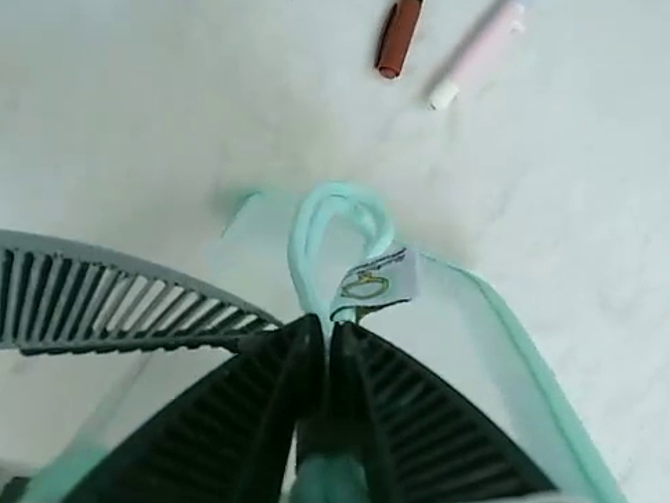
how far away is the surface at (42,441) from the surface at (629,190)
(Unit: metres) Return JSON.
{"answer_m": 0.300}
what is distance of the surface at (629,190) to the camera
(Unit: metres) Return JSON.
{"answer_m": 0.306}
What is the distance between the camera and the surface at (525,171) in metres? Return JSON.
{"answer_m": 0.304}
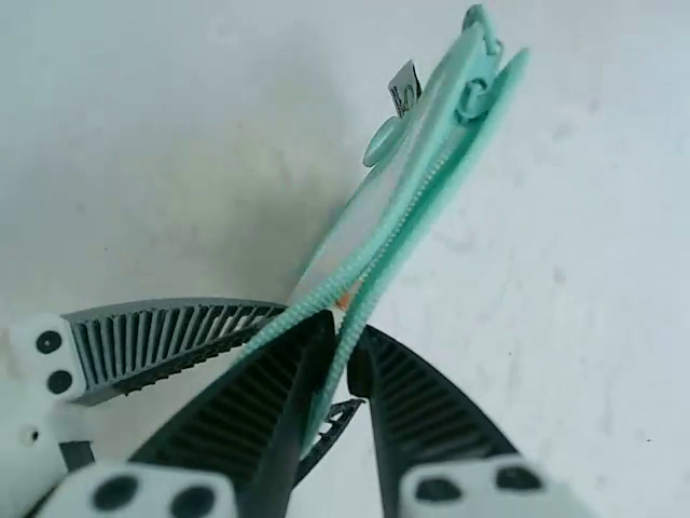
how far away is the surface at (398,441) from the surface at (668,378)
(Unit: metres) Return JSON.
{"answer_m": 0.282}
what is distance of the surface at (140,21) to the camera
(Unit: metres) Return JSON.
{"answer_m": 0.295}
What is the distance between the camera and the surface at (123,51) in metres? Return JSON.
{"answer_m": 0.294}
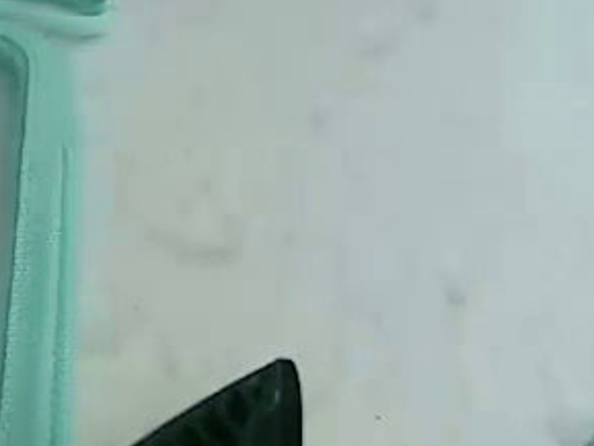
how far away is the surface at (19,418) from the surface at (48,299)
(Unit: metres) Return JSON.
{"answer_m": 0.031}
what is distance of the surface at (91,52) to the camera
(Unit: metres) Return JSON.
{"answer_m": 0.278}
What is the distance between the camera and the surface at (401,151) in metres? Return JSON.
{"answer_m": 0.283}
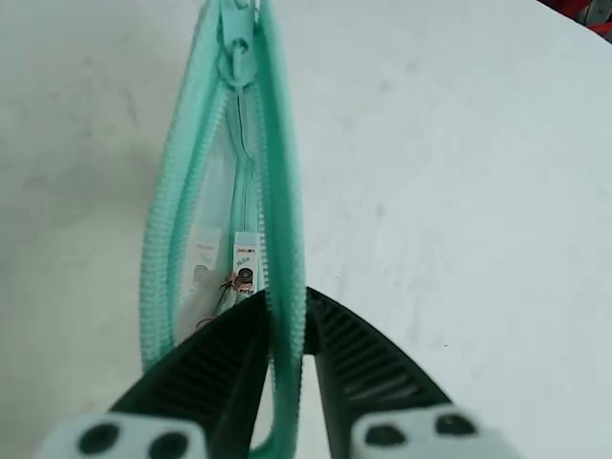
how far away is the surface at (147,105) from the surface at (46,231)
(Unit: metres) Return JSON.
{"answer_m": 0.108}
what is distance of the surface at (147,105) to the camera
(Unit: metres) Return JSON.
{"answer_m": 0.304}
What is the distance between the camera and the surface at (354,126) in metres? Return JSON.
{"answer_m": 0.333}
